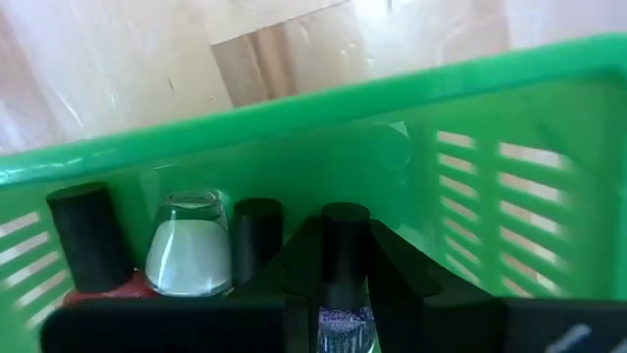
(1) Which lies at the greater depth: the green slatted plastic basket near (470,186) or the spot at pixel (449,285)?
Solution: green slatted plastic basket near (470,186)
